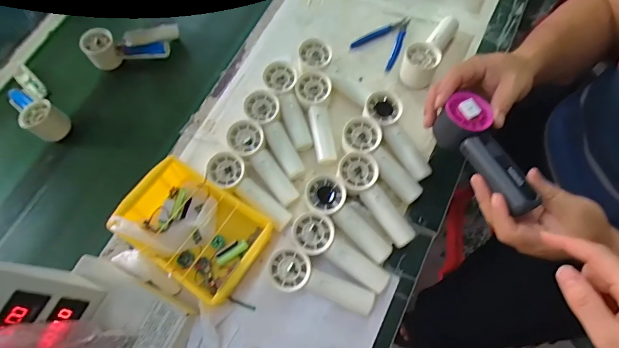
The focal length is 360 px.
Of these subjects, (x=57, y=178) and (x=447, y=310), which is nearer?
(x=57, y=178)

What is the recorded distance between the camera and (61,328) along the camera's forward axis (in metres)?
0.433

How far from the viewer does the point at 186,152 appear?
0.595m

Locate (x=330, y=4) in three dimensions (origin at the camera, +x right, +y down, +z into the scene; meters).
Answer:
(0.041, -0.330, 0.692)

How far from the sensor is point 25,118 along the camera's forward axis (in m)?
0.637

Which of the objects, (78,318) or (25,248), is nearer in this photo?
(78,318)

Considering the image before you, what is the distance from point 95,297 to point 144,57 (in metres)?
0.454

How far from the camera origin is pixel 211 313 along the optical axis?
18.65 inches

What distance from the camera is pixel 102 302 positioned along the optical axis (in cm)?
46.7

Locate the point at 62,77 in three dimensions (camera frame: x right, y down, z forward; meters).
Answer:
(-0.487, -0.190, 0.704)

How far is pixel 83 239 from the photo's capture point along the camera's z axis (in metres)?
0.656

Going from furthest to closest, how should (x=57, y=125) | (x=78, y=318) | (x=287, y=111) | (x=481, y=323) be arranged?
(x=481, y=323)
(x=57, y=125)
(x=287, y=111)
(x=78, y=318)

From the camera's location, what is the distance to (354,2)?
0.694 m

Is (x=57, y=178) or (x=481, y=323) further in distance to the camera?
(x=481, y=323)

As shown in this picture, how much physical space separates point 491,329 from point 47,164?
1.176m

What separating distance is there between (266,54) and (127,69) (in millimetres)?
290

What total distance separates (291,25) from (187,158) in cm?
32.5

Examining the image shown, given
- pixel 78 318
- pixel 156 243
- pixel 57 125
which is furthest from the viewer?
pixel 57 125

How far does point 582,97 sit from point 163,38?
70.2cm

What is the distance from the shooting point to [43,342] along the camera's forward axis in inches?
16.06

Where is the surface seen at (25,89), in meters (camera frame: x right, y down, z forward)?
(-0.559, -0.166, 0.703)

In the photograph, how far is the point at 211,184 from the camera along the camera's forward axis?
0.526 m

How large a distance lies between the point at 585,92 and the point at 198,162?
0.582 metres
